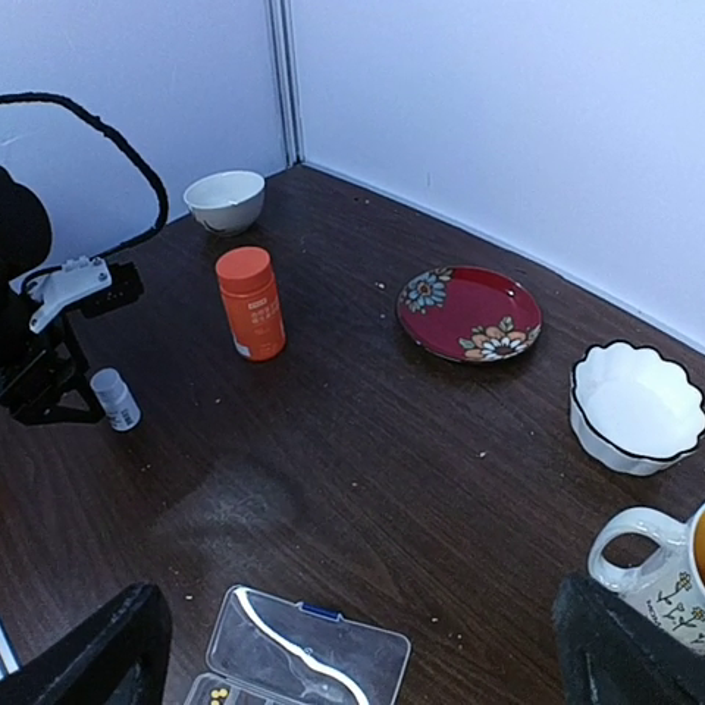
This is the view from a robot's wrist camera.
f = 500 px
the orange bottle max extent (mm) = 114
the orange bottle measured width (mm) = 50
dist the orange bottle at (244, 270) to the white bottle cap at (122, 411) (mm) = 175
